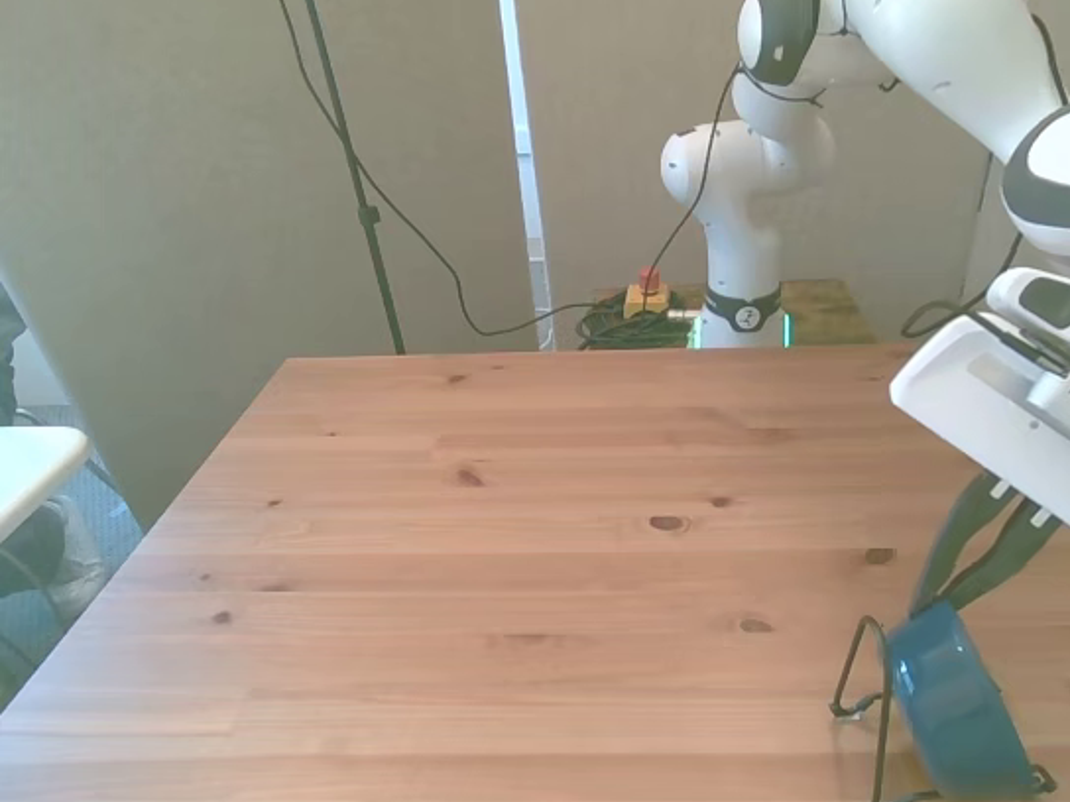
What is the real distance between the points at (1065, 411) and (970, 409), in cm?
4.9
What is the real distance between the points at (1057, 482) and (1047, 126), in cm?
21.3
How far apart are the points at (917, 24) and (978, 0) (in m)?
0.043
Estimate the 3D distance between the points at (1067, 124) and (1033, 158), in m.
0.024
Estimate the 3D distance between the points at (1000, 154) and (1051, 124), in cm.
16.9
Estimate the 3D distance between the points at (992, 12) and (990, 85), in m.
0.051
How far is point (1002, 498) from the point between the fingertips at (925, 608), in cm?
8.3
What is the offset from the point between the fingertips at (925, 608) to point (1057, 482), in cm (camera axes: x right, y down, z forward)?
5.7, -8.2, -4.3
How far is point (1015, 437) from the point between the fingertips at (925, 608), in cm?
11.9
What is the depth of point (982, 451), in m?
0.441
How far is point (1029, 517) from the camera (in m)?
0.441
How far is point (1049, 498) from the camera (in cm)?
43.2
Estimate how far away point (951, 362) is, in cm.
44.3
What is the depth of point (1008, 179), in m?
0.475
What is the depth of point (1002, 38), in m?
0.573
